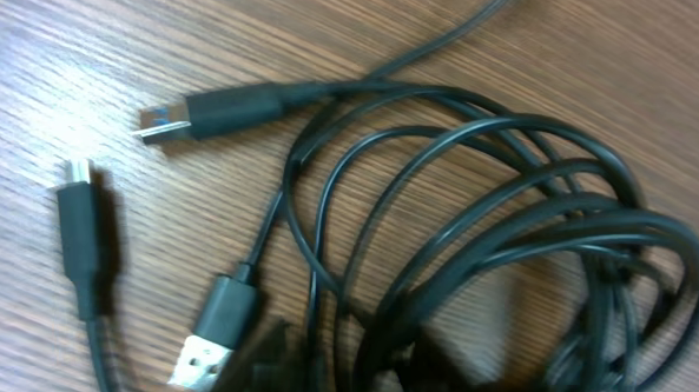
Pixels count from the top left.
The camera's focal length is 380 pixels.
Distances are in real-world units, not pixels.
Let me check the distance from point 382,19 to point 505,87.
5.1 centimeters
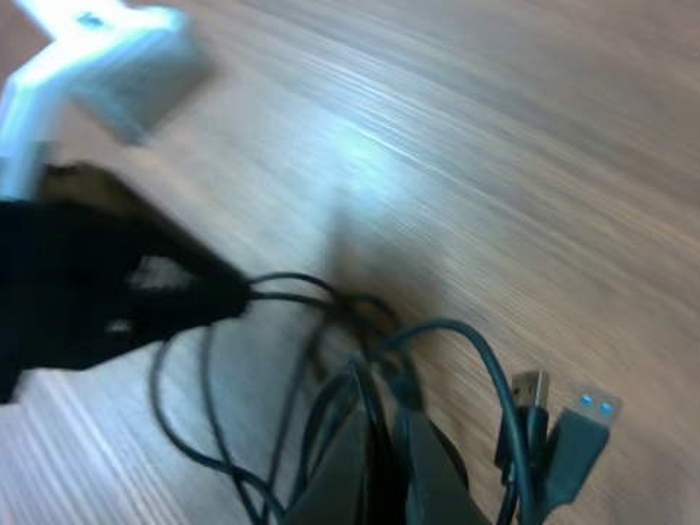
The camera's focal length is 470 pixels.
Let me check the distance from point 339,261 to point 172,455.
14.3 centimeters
